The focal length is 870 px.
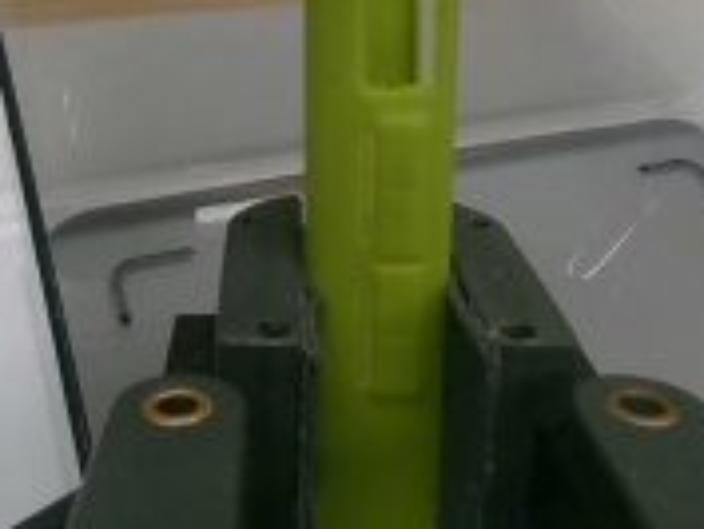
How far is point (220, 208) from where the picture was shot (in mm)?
231

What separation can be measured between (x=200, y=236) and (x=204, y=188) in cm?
1.6

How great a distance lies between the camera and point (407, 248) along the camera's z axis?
9.0cm

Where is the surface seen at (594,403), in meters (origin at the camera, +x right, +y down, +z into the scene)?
(0.020, 0.012, 0.075)

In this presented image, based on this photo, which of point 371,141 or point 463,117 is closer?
point 371,141

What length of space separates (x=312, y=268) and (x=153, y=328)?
12.4 centimetres

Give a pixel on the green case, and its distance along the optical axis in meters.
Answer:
(379, 145), 0.087 meters

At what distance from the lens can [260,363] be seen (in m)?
0.079

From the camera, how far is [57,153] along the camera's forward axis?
231 mm

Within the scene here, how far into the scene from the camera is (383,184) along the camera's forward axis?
88 millimetres

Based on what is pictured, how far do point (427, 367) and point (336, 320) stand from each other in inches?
0.43

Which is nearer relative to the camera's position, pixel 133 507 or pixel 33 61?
pixel 133 507

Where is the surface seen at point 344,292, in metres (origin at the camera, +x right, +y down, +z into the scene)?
(-0.001, 0.003, 0.090)

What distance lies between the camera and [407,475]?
9.4 centimetres

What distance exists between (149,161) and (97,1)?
0.071 metres

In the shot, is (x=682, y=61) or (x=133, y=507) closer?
(x=133, y=507)

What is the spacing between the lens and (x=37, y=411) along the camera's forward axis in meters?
0.188

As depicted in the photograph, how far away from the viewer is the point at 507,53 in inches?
11.73
